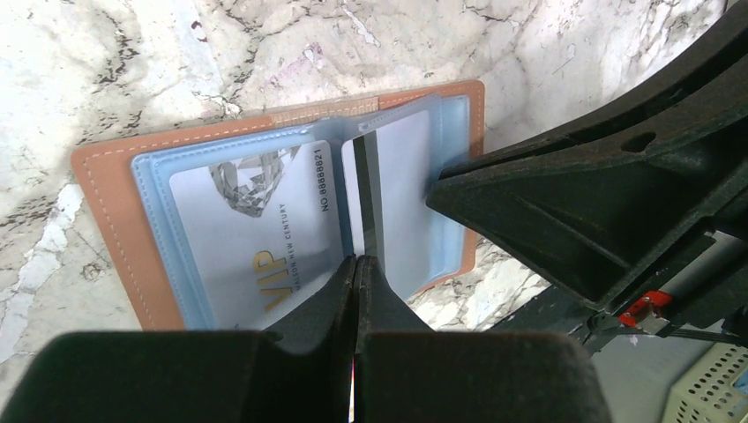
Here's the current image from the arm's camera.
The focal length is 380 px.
**Question:** Which way should the gripper drift, left or right, to steer clear of the brown card holder at x=102, y=159?
**Answer:** right

**Question:** Which side of the brown card holder at x=102, y=159 would you tap to send it away from the middle of the picture, right or left?
**Answer:** right

**Question:** If the image were rotated by four quarter turns, would the thin card at x=256, y=202 sit on the right or left?
**Answer:** left

